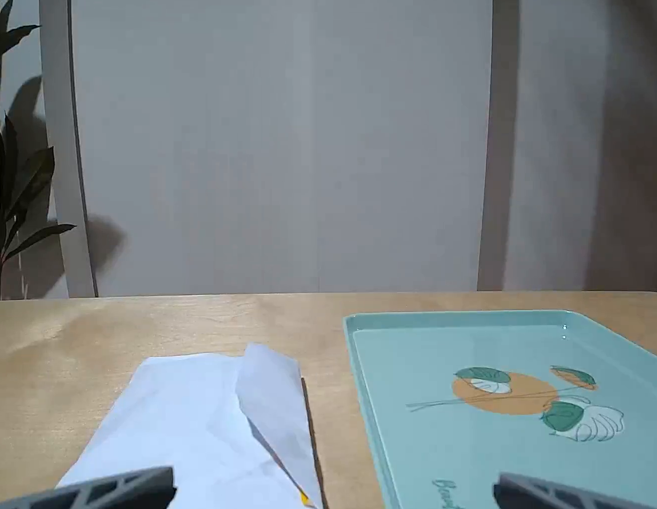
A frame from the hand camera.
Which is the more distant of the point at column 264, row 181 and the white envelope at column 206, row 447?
As for the point at column 264, row 181 and the white envelope at column 206, row 447, the farther away is the point at column 264, row 181.

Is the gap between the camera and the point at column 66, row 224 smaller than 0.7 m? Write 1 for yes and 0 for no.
0

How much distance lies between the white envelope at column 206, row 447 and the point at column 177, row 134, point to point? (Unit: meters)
The estimated distance from the point at column 177, row 134 to the white envelope at column 206, row 447 is 1.54 m.

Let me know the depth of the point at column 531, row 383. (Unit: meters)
In camera coordinates, the point at column 531, row 383 has a depth of 0.34 m.

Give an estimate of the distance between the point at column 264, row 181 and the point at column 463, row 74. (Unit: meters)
A straight line from the point at column 264, row 181 to the point at column 463, row 74 would be 0.69 m long.

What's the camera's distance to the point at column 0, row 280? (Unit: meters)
The point at column 0, row 280 lies at roughly 1.38 m from the camera.

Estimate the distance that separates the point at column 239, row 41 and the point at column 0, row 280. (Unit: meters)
As the crow flies, the point at column 239, row 41 to the point at column 0, row 280 is 1.03 m.

